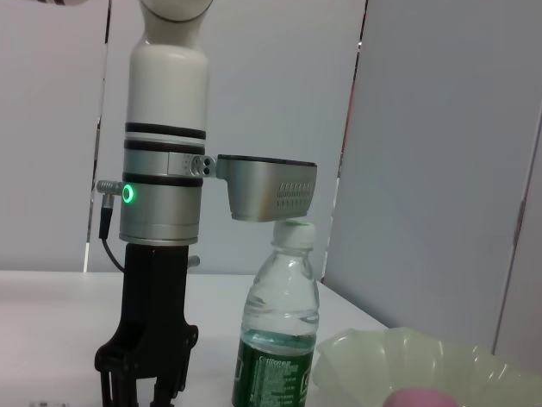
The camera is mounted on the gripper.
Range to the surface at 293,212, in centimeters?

36 cm

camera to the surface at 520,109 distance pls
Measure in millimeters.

568 mm

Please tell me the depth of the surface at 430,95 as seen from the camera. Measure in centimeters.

71 cm

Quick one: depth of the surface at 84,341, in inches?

22 in

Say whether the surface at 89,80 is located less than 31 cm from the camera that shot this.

No

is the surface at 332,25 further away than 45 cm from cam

Yes

